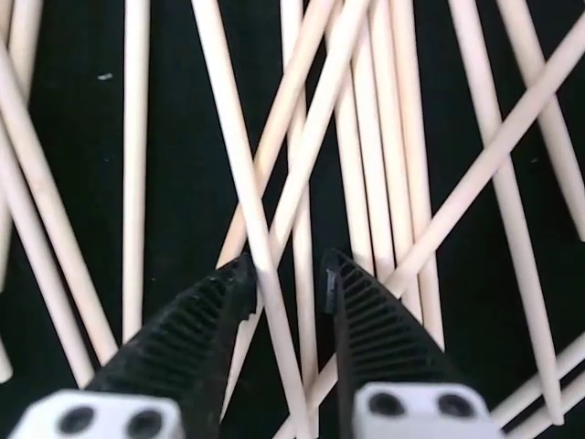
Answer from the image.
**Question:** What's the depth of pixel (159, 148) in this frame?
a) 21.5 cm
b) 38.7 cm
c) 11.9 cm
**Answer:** c) 11.9 cm

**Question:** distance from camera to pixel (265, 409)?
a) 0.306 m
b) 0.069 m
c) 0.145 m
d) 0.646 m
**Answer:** c) 0.145 m

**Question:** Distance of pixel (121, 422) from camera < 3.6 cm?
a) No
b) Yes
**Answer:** a) No

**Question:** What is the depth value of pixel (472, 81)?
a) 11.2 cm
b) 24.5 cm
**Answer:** a) 11.2 cm

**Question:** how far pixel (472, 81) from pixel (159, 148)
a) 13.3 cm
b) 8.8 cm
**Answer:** b) 8.8 cm

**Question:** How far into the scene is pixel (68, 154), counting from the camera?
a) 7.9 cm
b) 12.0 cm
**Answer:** b) 12.0 cm

